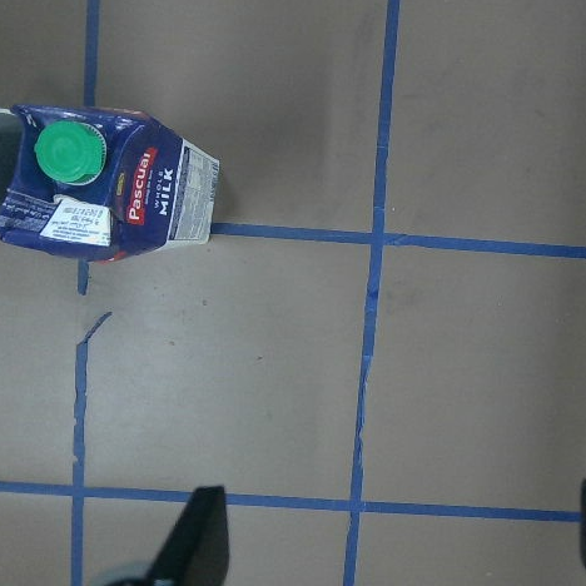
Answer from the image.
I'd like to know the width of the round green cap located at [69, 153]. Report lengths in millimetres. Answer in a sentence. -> A gripper closing on the round green cap located at [69, 153] needs an opening of about 35 millimetres.
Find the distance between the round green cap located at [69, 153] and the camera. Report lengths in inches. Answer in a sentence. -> The distance from the camera to the round green cap located at [69, 153] is 11.5 inches.
